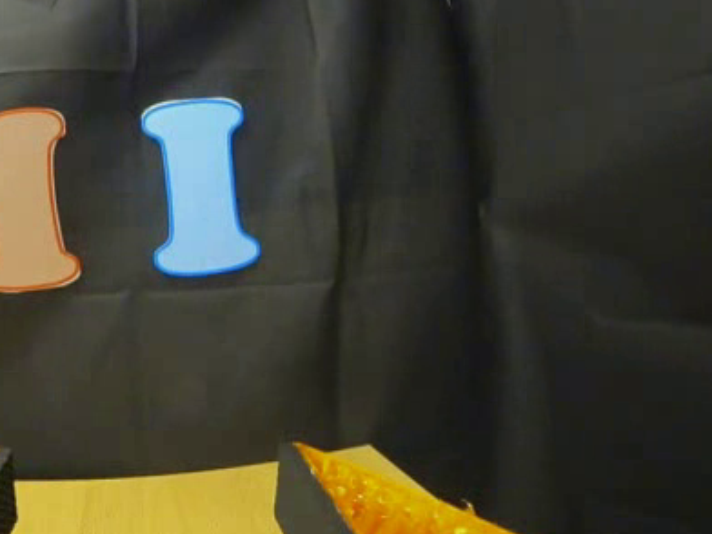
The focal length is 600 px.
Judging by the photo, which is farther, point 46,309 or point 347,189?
point 347,189

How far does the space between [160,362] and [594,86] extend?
806mm

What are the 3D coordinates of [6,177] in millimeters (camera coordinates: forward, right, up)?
(734, -488, 148)

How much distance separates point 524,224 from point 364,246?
27.8 cm

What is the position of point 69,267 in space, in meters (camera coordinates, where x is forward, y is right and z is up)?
(0.778, -0.401, -0.002)

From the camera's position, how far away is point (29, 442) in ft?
2.503

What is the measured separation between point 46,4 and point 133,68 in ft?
0.629

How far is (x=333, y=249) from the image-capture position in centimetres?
92.6

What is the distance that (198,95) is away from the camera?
2.798ft

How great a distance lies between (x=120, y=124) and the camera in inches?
31.64

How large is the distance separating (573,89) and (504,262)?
0.340 m

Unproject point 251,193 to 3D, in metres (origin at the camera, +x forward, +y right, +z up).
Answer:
(0.885, -0.154, 0.127)

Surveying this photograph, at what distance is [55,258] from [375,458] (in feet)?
1.971

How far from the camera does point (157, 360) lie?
2.731 ft

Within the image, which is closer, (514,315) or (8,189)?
(8,189)

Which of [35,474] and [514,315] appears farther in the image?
[514,315]

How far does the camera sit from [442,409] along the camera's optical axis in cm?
102.4

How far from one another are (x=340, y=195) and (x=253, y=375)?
0.339 m

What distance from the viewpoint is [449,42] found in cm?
103.3

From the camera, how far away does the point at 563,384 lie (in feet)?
3.056

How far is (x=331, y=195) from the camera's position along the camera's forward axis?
92.4 cm
